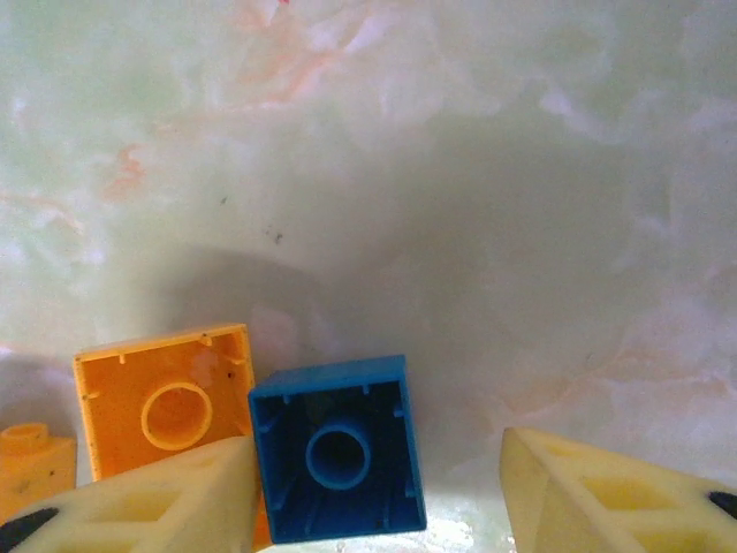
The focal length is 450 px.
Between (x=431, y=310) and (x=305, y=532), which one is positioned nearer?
(x=305, y=532)

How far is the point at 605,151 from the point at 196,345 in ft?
0.34

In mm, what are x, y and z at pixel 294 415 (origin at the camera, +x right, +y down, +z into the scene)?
(-18, 31, 102)

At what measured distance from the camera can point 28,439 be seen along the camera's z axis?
0.352 ft

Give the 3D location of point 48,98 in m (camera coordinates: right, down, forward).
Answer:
(-0.084, -0.047, 0.116)

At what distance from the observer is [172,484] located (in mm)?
71

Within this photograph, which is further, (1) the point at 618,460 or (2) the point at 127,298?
(2) the point at 127,298

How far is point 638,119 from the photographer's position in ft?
0.34

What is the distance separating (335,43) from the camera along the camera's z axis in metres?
0.11

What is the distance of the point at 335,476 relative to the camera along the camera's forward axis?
3.60 inches

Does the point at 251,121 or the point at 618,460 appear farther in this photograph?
the point at 251,121

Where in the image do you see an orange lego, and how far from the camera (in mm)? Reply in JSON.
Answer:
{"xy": [162, 398], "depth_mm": 99}

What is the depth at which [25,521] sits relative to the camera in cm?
6.1

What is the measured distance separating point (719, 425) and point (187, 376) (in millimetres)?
122

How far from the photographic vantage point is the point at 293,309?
0.11 m

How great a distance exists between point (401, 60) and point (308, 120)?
2.7 cm

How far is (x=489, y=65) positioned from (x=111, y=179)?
9.9 centimetres

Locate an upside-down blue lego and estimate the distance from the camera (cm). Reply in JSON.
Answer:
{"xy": [336, 451], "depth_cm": 9.9}

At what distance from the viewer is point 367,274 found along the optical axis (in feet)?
0.36
